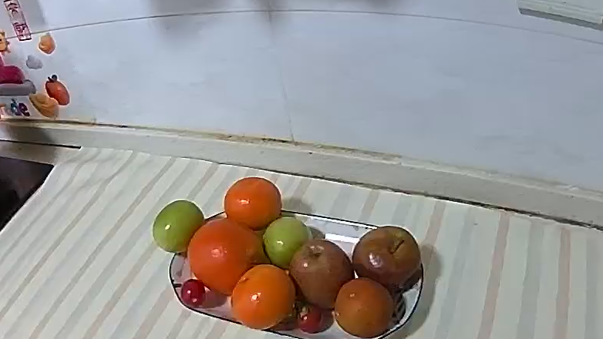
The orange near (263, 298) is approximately 6.2 cm in width.
